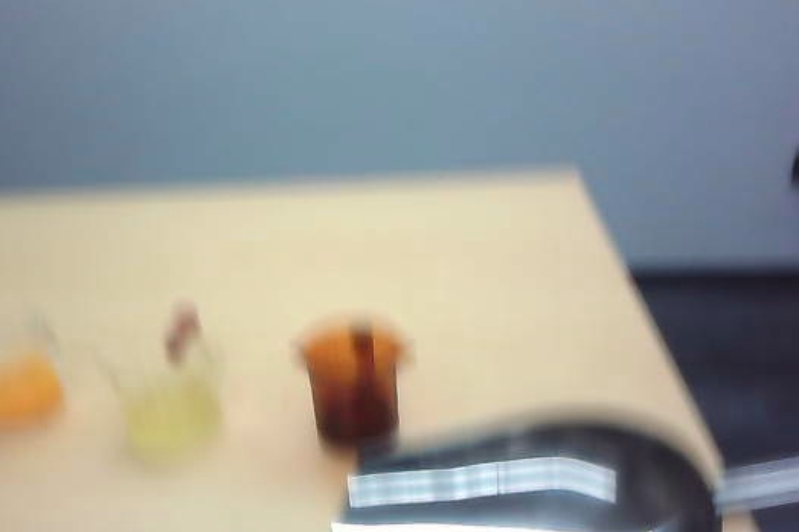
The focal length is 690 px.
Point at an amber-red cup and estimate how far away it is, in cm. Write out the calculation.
Pixel: (354, 378)
Endpoints: (312, 393), (397, 375)
Size in the image = √((397 - 312)² + (393 - 375)²) = 87 px
Physical size ≈ 5.4 cm
Depth = focal length · physical size / size in the image = 690 · 5.4 / 87 = 42.8 cm
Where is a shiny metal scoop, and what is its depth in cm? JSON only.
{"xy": [522, 523], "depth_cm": 35.1}
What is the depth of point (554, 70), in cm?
160.3
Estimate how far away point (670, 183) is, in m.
1.739
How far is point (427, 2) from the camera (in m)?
1.531
